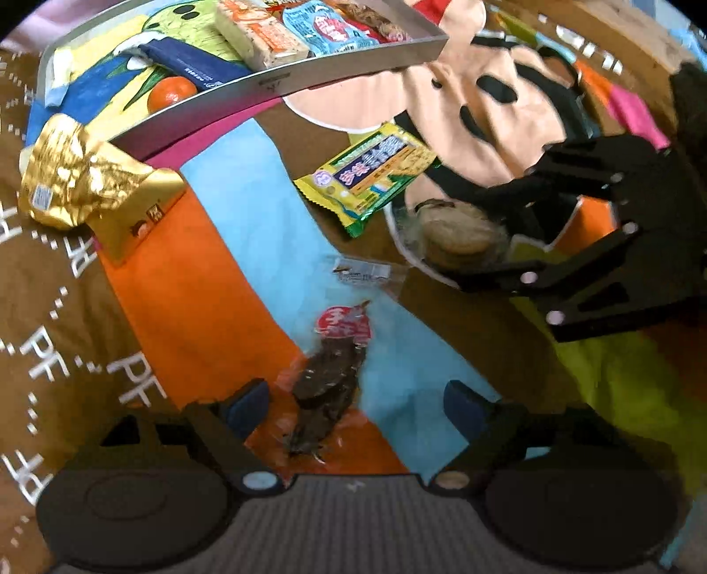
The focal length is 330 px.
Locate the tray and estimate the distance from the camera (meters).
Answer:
(282, 81), 0.185 meters

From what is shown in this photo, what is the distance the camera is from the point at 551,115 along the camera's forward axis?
0.234m

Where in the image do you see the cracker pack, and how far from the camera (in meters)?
(376, 176), 0.217 meters

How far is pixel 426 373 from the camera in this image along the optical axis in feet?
0.546

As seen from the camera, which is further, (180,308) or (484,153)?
(484,153)

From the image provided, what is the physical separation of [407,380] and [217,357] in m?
0.099

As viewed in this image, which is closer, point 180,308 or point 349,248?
point 180,308

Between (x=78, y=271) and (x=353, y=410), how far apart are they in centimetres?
18.9

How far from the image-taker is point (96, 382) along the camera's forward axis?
12.9cm

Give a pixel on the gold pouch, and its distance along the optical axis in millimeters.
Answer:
[95, 182], 129 millimeters

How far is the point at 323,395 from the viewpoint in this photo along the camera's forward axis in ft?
0.493

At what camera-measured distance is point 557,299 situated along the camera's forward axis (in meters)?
0.138

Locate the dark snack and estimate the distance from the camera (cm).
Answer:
[328, 384], 15.2 cm

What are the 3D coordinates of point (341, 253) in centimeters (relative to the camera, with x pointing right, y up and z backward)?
(-1.0, 3.3, -20.4)

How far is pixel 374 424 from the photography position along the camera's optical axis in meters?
0.153

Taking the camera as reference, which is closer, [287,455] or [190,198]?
[287,455]

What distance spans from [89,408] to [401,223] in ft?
0.731

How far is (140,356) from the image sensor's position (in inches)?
5.74

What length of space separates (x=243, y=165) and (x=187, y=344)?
114 mm

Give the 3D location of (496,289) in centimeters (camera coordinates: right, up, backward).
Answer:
(7.8, 0.9, -17.2)

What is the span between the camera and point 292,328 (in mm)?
174
